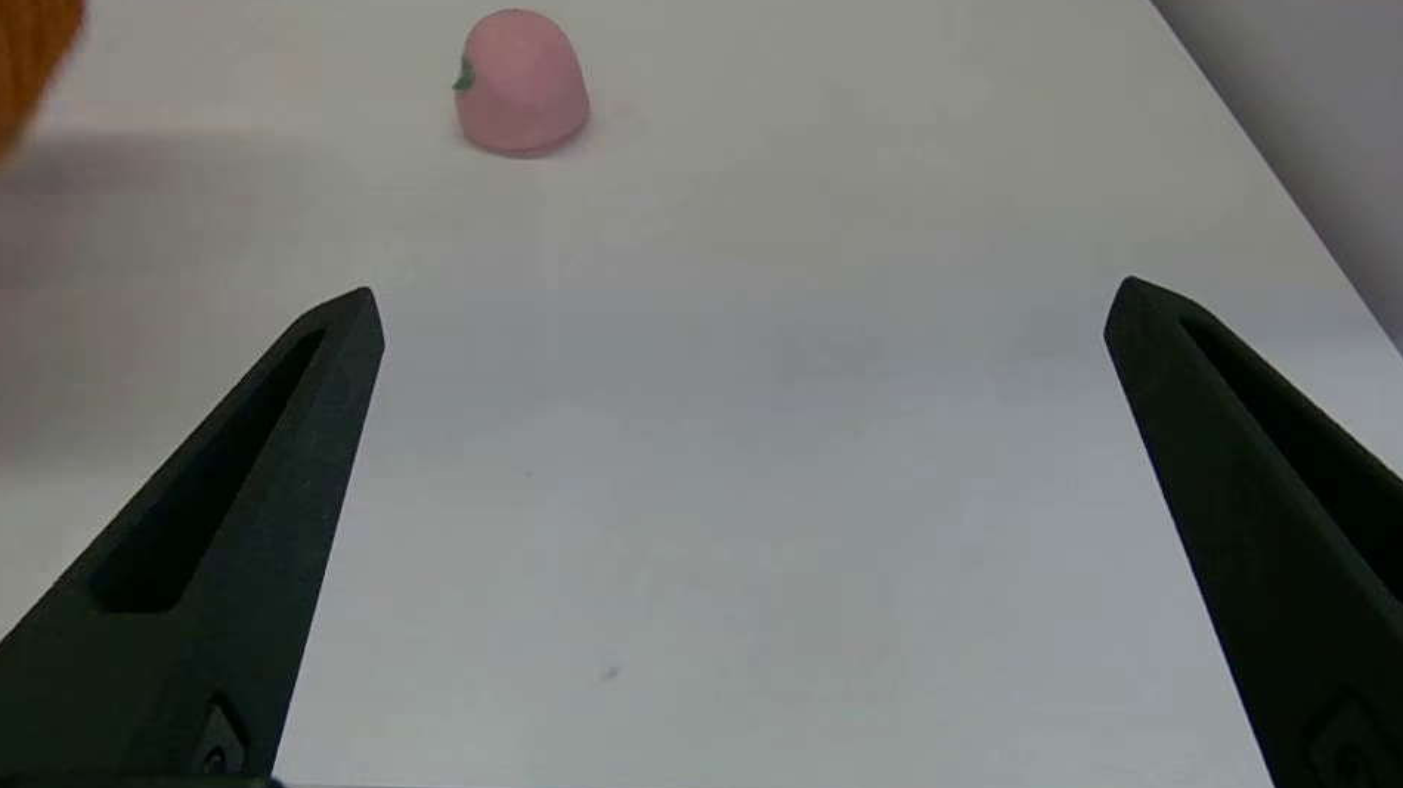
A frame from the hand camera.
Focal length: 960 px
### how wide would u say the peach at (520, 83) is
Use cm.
6.2 centimeters.

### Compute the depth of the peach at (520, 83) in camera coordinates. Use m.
0.437 meters.

